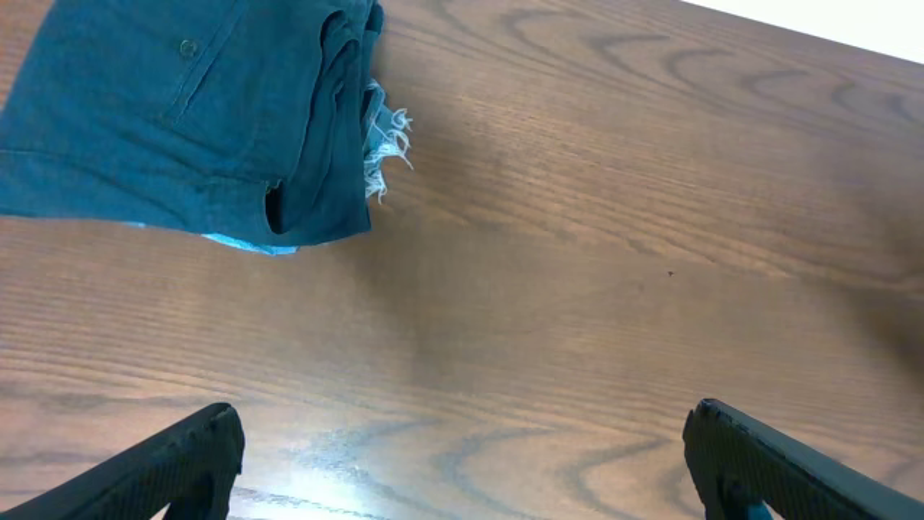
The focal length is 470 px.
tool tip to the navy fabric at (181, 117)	37.1 cm.
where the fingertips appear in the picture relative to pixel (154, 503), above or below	Above.
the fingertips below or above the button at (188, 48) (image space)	Below.
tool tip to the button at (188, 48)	40.9 cm.
